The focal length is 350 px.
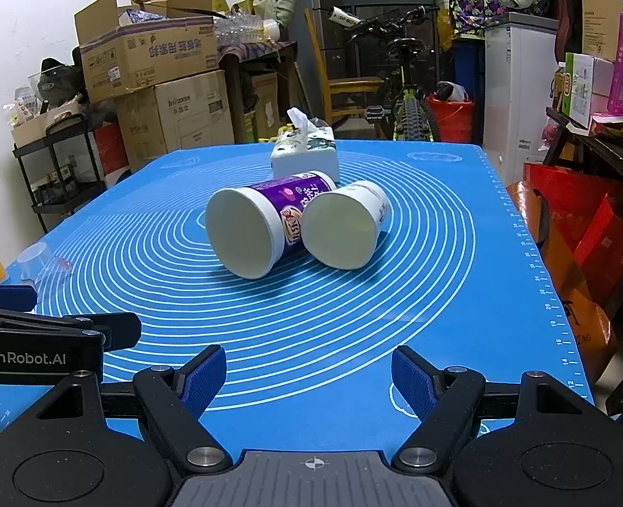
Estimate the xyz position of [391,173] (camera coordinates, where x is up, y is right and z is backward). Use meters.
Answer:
(0.116, 0.115, -0.507)

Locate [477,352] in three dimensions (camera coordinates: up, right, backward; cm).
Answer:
(-6.4, 11.0, -21.5)

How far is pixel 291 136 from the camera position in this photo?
517mm

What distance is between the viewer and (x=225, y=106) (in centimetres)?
136.3

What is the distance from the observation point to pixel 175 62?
1.071 m

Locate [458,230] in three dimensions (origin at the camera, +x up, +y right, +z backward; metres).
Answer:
(0.024, 0.152, -0.352)

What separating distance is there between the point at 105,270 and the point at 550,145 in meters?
1.408

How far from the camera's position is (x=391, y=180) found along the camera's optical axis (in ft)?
1.585

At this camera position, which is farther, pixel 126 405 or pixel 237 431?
pixel 237 431

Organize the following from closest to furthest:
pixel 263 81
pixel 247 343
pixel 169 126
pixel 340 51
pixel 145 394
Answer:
pixel 145 394, pixel 247 343, pixel 169 126, pixel 263 81, pixel 340 51

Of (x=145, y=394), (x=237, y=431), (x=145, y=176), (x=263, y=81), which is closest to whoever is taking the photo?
(x=145, y=394)

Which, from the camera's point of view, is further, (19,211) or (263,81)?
(263,81)

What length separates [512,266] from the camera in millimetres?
291

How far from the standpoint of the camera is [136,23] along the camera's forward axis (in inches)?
34.35

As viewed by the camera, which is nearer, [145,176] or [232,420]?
[232,420]

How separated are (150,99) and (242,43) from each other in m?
0.531

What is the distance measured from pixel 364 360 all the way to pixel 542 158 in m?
1.424

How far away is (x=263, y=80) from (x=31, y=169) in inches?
45.96

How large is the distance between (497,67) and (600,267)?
1.174 meters

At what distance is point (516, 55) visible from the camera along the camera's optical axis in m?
1.096

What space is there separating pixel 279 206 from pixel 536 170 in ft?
3.152

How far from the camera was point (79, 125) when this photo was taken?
1.042 meters

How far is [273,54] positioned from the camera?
1610 millimetres
